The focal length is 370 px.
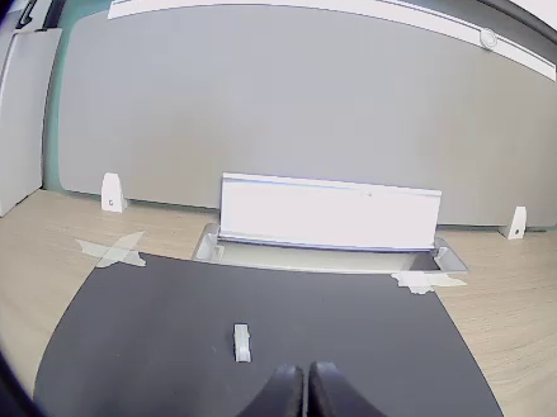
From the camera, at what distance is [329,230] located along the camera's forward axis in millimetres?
508

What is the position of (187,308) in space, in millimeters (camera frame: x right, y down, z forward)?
(-90, 97, 319)

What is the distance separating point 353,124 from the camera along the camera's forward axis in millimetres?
468

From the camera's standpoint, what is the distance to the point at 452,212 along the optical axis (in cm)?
51.3

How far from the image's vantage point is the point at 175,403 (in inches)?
7.84

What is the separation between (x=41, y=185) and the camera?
0.553m

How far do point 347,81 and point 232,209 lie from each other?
234 mm

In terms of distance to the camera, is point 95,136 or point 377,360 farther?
point 95,136

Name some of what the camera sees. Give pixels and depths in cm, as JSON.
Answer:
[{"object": "tiny white terminal", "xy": [241, 344], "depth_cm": 26.2}]

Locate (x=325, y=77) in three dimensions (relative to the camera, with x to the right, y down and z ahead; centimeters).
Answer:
(5.9, -17.0, 44.5)

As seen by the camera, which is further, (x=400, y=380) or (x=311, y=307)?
(x=311, y=307)

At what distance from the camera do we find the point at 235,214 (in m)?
0.505

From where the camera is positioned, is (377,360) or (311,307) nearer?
(377,360)

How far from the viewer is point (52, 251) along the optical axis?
35.3cm

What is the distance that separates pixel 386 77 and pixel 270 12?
18.2 centimetres

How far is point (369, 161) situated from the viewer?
486mm

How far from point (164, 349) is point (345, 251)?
1.067ft

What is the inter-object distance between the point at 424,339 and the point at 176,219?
37.3 cm
